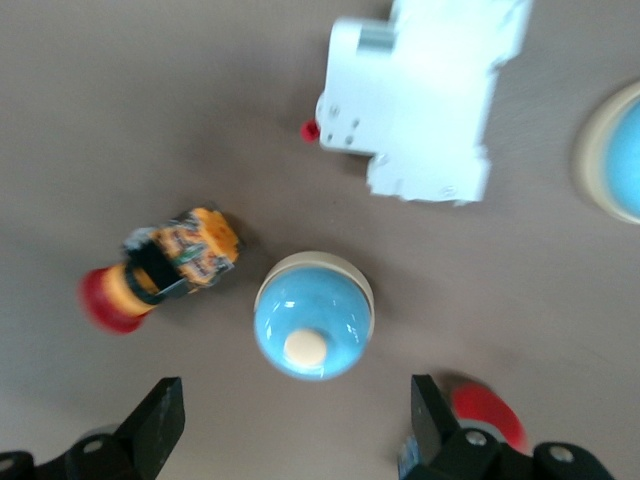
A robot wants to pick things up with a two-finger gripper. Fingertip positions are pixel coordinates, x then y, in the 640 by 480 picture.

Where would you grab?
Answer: [[133, 209], [202, 302]]

